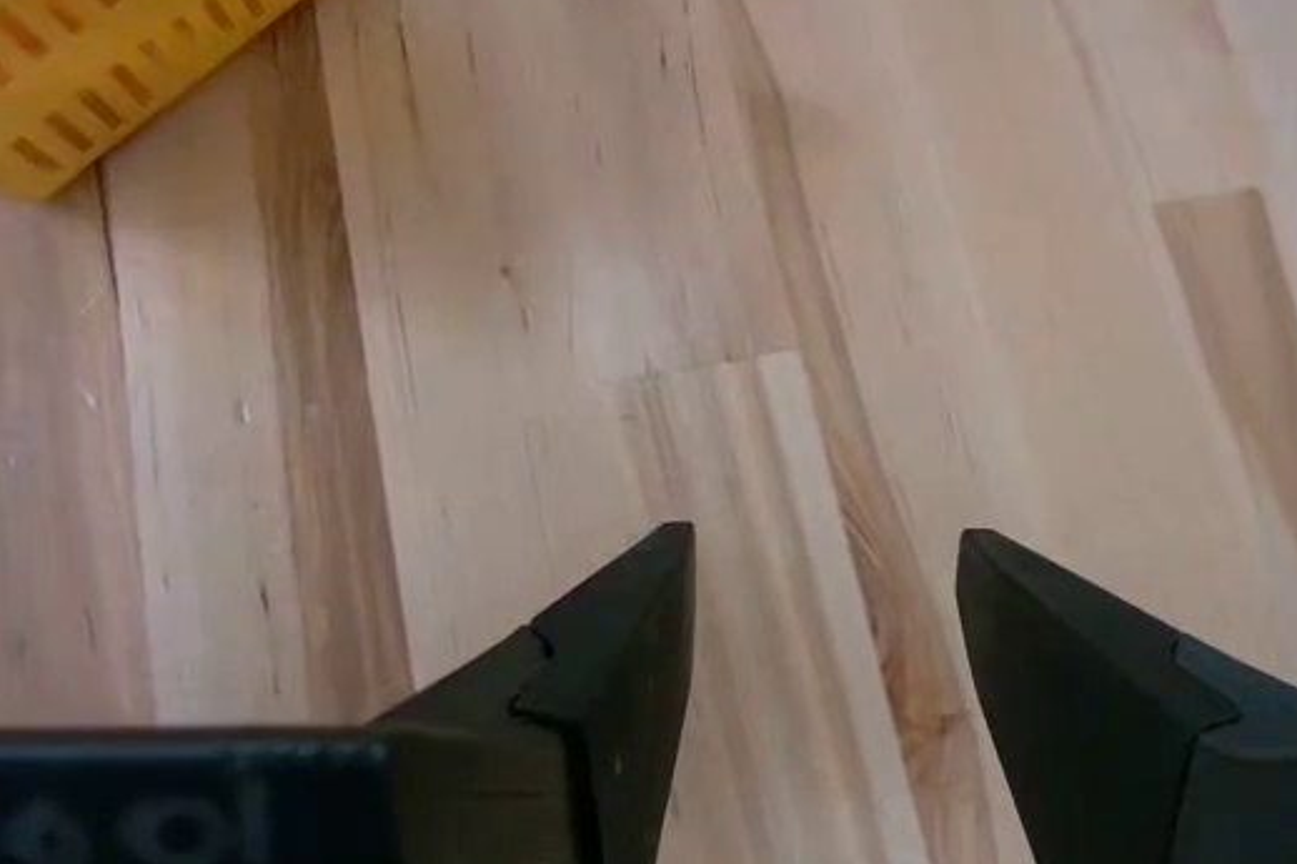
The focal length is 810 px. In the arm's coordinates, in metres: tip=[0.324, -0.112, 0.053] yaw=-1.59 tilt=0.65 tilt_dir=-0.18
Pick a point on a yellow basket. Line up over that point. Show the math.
Yellow basket: pixel (88, 46)
Going straight down, the gripper lands at: (781, 605)
Offset right in the picture ≈ -0.128 m
Offset up in the picture ≈ 0.093 m
Picture right, in the arm's axes = (cos(yaw), sin(yaw)) = (cos(-1.59), sin(-1.59)) = (-0.019, -1.000)
Picture up, in the arm's axes = (-sin(yaw), cos(yaw)) = (1.000, -0.019)
Move = offset right · picture right + offset up · picture up = -0.128 · (-0.019, -1.000) + 0.093 · (1.000, -0.019) = (0.095, 0.126) m
Target = tip + move = (0.324, -0.112) + (0.095, 0.126) = (0.419, 0.014) m
Length of the move = √(0.095² + 0.126²) = 0.158 m
Already lined up (within 0.02 m)? 0.158 ≥ 0.02, so no
